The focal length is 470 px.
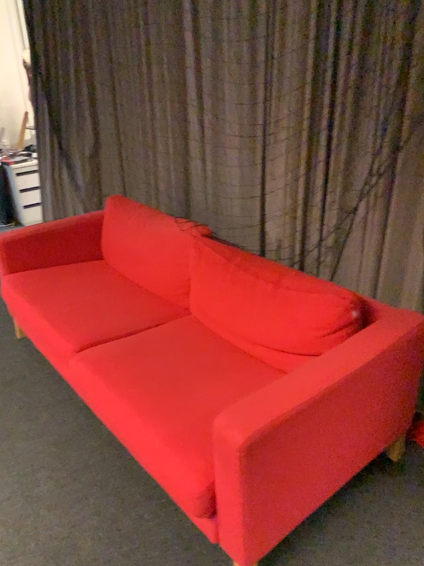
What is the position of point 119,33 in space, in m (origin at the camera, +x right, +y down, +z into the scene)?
(-0.57, -1.51, 2.91)

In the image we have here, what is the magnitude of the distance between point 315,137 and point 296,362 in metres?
0.92

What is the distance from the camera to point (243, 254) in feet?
6.80

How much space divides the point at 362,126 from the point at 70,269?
1.73 metres

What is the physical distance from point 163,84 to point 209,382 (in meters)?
1.84

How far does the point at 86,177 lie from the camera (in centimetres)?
360

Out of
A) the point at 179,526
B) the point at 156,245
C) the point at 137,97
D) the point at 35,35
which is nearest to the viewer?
the point at 179,526

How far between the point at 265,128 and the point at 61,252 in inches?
54.1

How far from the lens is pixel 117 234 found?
2684 mm

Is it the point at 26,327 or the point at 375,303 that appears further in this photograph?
the point at 26,327

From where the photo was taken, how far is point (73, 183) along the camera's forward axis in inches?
145

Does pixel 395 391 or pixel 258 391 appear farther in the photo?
pixel 395 391

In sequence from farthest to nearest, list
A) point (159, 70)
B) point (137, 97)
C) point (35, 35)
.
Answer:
point (35, 35) > point (137, 97) > point (159, 70)

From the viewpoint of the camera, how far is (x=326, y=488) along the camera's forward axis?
1.54m

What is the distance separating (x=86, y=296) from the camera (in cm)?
236

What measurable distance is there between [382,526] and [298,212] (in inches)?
48.9

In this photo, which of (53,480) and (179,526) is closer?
(179,526)

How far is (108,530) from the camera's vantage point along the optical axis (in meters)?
1.62

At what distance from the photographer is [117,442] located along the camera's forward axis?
1.99 m

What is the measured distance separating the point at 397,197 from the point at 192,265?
89cm

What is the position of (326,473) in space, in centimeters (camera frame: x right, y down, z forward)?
(37, 63, 150)

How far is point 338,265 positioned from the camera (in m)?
1.99

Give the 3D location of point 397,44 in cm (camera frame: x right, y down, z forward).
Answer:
(63, -78, 158)
